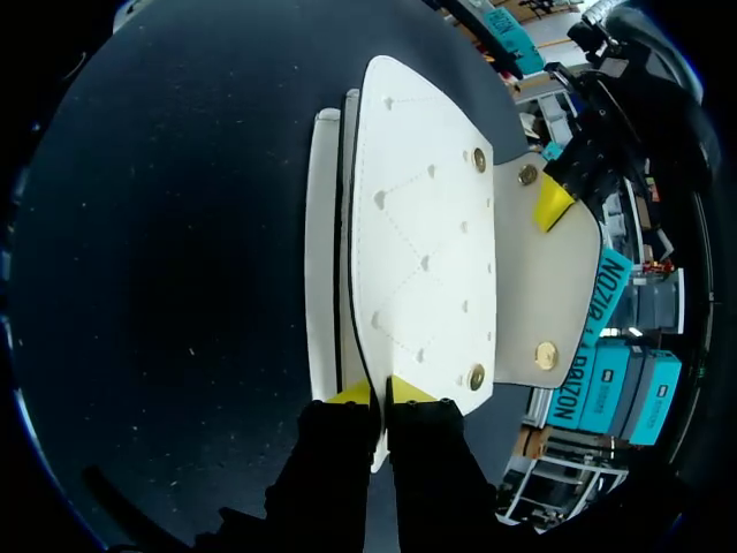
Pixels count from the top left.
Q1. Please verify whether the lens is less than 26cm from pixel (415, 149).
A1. yes

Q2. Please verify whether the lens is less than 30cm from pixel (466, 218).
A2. yes

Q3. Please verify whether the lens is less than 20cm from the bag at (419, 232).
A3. yes

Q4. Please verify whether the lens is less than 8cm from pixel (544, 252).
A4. no

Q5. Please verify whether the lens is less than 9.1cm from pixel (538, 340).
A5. no

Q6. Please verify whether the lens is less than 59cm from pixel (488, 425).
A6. yes

